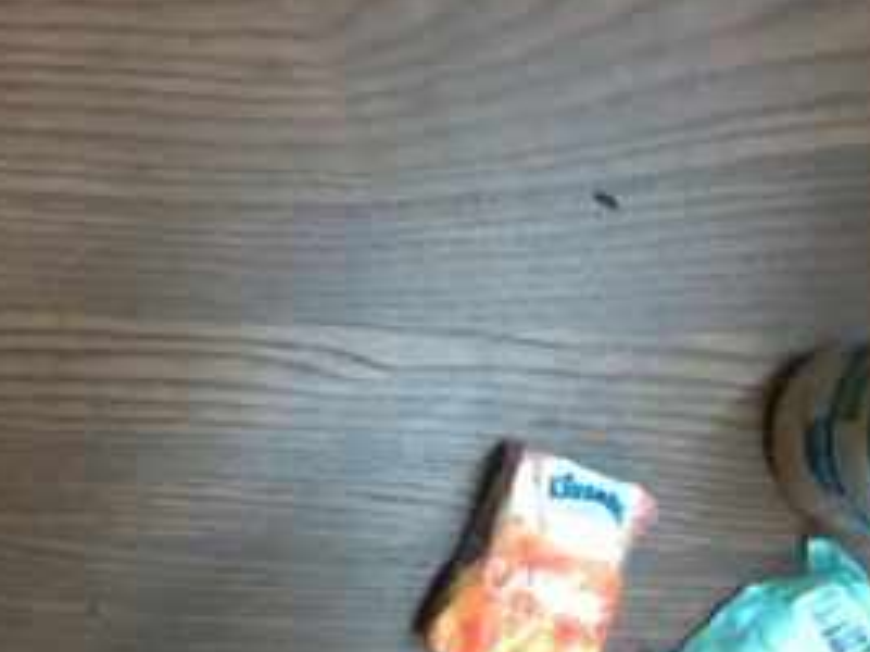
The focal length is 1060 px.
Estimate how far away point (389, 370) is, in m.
0.356
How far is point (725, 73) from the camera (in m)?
0.360
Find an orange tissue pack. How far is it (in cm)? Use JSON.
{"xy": [529, 585], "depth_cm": 32.7}
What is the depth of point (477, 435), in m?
0.357
